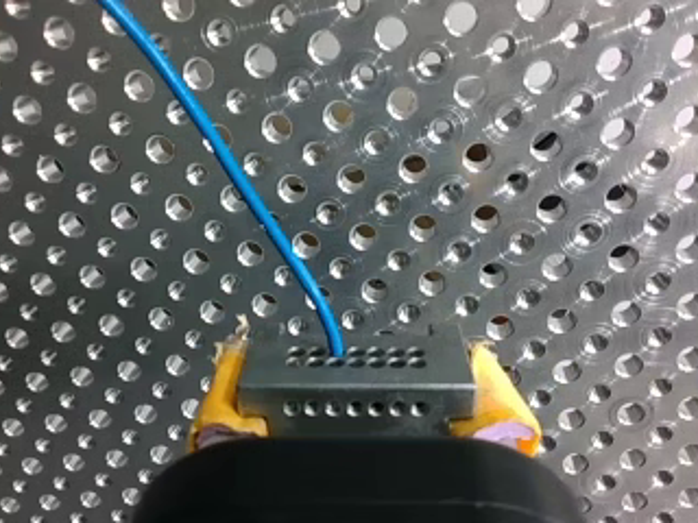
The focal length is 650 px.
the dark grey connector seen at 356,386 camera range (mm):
112
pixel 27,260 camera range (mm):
238
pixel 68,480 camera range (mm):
278
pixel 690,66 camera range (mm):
186
